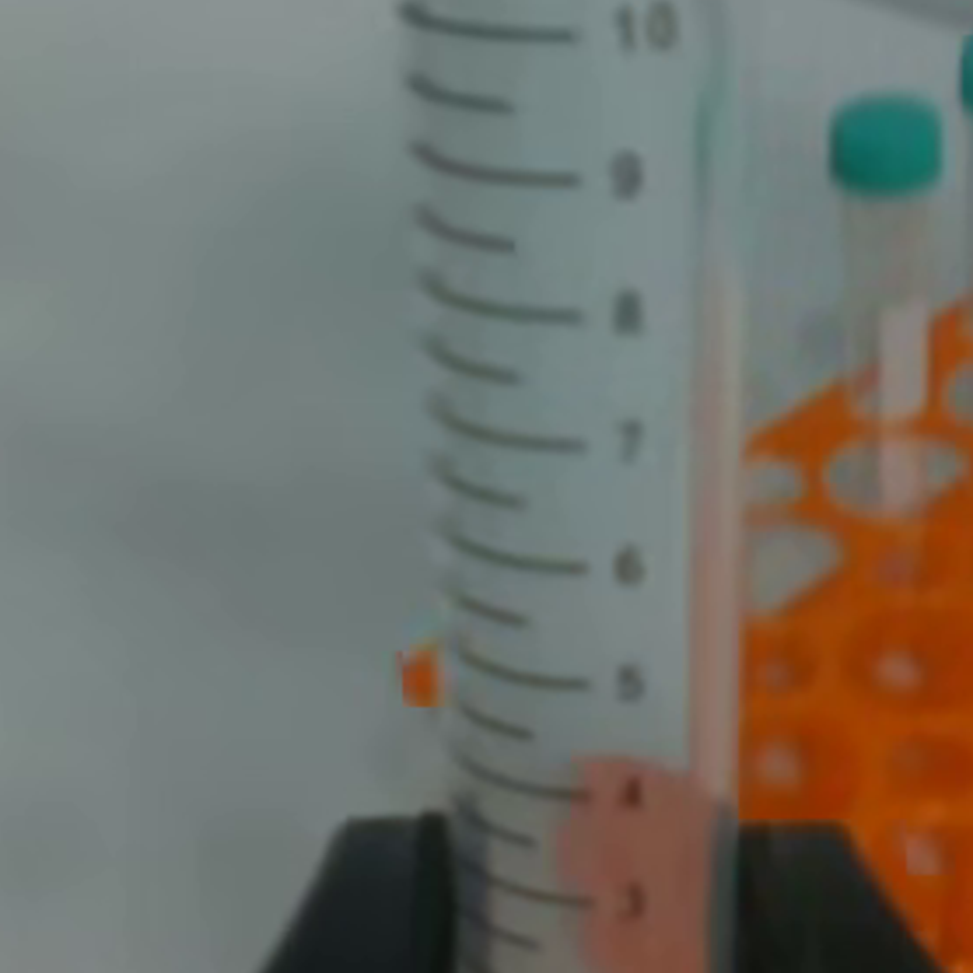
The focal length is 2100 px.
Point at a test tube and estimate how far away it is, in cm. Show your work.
Position in the image: (890, 131)
Opposite edges: (887, 99), (887, 509)
Size in pixels = 509 − 99 = 410 px
Actual size ≈ 7.8 cm
Distance from the camera = focal length × actual size ÷ size in pixels = 2100 × 7.8 ÷ 410 = 40.0 cm
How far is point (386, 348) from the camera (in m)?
0.554
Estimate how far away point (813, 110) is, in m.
0.634
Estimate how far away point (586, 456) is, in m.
0.100
